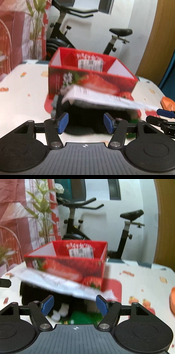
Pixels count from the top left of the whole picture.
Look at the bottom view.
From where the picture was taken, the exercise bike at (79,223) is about 98.0 centimetres away.
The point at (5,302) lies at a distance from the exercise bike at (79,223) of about 95.3 centimetres.
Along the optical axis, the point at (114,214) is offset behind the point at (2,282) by 91.4 centimetres.
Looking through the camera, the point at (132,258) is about 122.4 centimetres away.
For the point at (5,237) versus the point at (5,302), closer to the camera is the point at (5,302).
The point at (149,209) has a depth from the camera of 68.8 centimetres.
